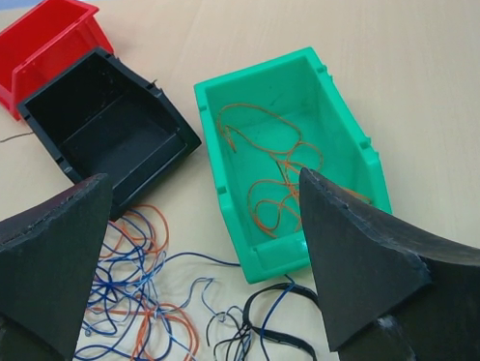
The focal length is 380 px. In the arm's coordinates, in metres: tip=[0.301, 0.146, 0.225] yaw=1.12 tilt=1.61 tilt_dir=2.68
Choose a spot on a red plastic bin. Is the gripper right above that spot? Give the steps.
Red plastic bin: at (62, 42)
Spot straight below the gripper: (283, 326)
Gap right in the picture ≈ -0.235 m
Gap up in the picture ≈ 0.338 m
Picture right, in the arm's axes = (cos(yaw), sin(yaw)) = (cos(1.12), sin(1.12)) = (0.436, 0.900)
Picture up, in the arm's axes = (-sin(yaw), cos(yaw)) = (-0.900, 0.436)
Move = gap right × picture right + gap up × picture up = -0.235 × (0.436, 0.900) + 0.338 × (-0.900, 0.436) = (-0.407, -0.064) m
Target = tip + move = (0.301, 0.146) + (-0.407, -0.064) = (-0.106, 0.082) m
Length of the move = √((-0.407)² + (-0.064)²) = 0.412 m
Lined up (within 0.02 m)? 0.412 ≥ 0.02, so no
